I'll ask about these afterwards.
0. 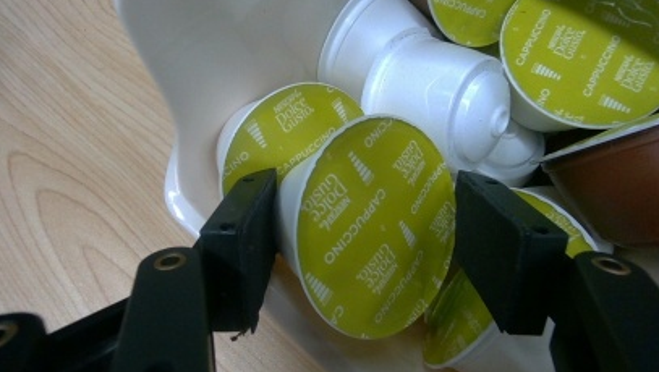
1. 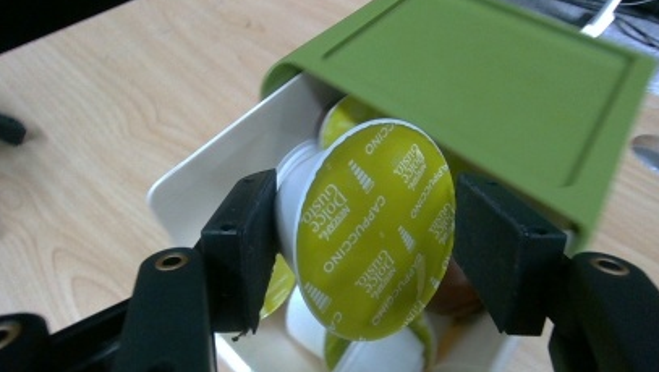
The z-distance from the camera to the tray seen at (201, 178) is 15.8 centimetres.
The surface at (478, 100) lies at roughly 15.4 centimetres from the camera.
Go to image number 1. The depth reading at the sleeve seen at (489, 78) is 16.4 centimetres.
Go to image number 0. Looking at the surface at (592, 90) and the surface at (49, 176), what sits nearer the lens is the surface at (592, 90).
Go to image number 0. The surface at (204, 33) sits 8.6 centimetres from the camera.
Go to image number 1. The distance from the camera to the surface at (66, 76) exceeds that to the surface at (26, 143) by 4.8 centimetres.
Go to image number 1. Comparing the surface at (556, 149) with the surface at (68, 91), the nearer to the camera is the surface at (556, 149).
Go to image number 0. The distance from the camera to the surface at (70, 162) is 17.0 centimetres.
